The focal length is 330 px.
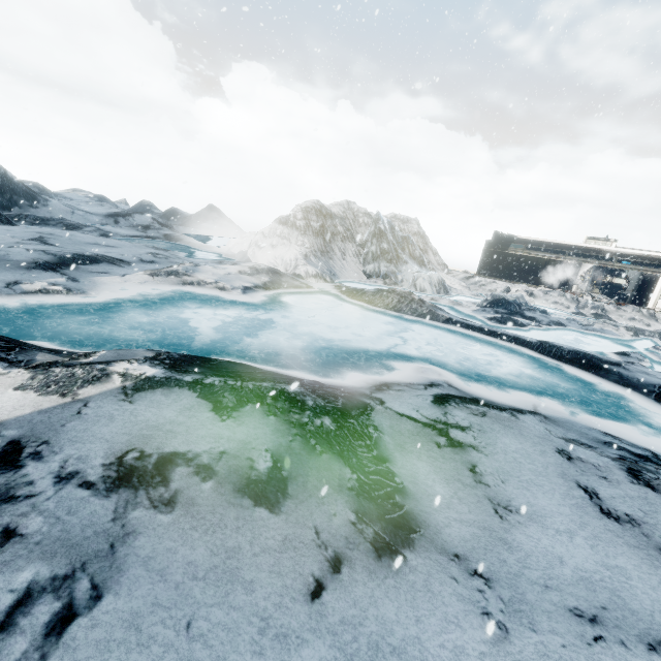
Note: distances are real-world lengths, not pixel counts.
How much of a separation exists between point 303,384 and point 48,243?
17823mm

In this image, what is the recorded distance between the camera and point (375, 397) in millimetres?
6562

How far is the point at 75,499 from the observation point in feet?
9.41

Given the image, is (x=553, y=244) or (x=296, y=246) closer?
(x=296, y=246)

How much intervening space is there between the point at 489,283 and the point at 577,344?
46.8 feet

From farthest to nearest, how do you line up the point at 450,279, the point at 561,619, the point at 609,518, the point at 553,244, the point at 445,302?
1. the point at 553,244
2. the point at 450,279
3. the point at 445,302
4. the point at 609,518
5. the point at 561,619

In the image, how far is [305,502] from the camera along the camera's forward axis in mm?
3398

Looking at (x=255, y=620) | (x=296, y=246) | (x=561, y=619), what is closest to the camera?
(x=255, y=620)

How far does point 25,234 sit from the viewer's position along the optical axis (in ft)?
55.8

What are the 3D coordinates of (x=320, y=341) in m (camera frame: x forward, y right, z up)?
(10.67, -0.32, -0.35)

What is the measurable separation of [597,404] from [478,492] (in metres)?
7.00

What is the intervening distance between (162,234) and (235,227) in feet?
74.0

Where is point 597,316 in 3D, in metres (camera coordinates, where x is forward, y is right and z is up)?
(24.11, 19.48, 1.02)

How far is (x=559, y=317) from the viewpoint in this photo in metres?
21.4

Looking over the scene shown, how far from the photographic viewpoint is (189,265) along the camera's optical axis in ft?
52.1

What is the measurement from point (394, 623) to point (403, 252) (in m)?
27.7

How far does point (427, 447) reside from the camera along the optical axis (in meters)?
5.26

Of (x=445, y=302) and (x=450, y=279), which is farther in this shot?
(x=450, y=279)

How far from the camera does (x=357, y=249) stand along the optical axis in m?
27.4

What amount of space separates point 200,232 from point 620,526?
45.5 metres

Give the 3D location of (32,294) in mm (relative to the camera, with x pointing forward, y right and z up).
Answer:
(9641, -8692, 1039)

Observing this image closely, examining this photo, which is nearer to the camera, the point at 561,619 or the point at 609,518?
the point at 561,619

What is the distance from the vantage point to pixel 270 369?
7.49m
